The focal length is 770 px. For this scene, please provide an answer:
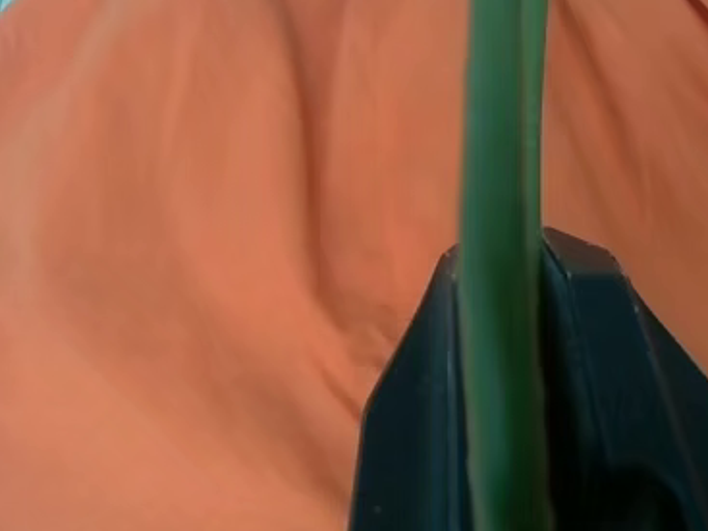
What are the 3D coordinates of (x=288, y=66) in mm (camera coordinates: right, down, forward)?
(-19, -59, 225)

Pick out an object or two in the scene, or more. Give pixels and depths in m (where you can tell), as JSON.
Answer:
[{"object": "green wire", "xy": [500, 136]}, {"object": "shorts", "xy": [118, 234], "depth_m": 0.229}]

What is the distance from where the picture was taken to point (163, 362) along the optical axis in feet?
0.71

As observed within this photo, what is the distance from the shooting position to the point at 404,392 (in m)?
0.07

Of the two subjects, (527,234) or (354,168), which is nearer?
(527,234)

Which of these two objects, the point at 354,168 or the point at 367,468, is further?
the point at 354,168

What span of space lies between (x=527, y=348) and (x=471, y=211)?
0.59 inches

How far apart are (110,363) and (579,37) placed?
0.16m

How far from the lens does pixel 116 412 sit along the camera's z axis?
8.49 inches

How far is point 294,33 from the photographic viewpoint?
234 millimetres

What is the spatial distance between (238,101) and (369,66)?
4.0 cm

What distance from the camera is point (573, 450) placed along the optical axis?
6.5 centimetres

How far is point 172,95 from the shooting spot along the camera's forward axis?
0.761ft

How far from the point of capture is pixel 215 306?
0.22 m

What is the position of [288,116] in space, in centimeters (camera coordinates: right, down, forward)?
(-1.8, -4.3, 22.0)

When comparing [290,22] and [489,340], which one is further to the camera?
[290,22]

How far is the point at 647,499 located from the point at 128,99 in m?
0.21

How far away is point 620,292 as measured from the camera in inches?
2.80
